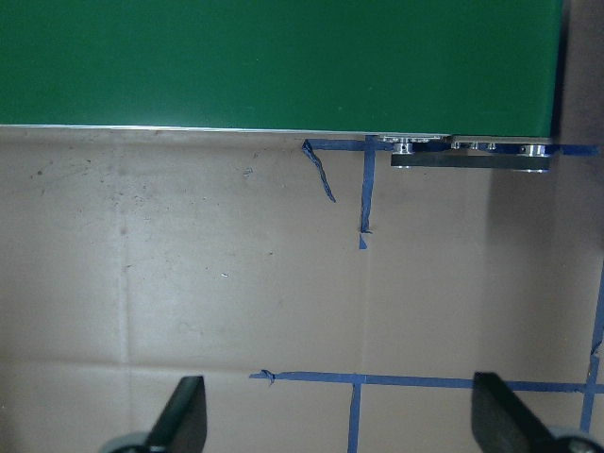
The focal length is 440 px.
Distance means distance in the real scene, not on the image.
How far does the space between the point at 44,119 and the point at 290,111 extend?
8.10 inches

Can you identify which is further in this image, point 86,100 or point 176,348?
point 176,348

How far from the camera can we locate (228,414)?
18.55 inches

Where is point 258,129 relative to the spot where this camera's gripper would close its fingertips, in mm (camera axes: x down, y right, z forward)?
(-136, -51, 195)

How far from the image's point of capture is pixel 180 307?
0.455m

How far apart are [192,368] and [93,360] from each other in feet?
0.352

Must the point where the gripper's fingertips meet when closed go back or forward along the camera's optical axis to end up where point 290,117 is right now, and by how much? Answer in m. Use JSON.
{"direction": "forward", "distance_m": 0.193}

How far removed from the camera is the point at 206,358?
1.518 ft

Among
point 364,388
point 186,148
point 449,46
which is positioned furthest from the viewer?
point 364,388

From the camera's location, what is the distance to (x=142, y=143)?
1.416 feet

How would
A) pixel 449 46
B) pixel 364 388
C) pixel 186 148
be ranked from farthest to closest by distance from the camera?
pixel 364 388 → pixel 186 148 → pixel 449 46

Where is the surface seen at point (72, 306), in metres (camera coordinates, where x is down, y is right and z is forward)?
(0.087, -0.249, 0.461)

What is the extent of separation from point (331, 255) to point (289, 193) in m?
0.075

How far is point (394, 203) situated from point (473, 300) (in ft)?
0.418

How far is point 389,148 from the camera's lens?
420mm

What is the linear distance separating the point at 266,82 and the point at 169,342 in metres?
0.287

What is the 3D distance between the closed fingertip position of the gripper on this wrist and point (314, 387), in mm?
323

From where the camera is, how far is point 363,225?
434 millimetres

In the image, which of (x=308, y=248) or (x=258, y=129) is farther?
(x=308, y=248)

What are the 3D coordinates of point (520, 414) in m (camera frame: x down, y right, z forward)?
(0.051, 0.057, 0.116)

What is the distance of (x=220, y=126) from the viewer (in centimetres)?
35.5

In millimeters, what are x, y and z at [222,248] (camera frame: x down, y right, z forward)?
(26, -87, 444)

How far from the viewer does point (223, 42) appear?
0.349 metres

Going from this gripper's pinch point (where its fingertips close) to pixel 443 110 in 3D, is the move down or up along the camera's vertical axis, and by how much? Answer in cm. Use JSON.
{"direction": "up", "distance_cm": 14.9}

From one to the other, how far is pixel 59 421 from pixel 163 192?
287 millimetres

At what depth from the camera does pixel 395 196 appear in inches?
16.85

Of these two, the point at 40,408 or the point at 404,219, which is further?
the point at 40,408
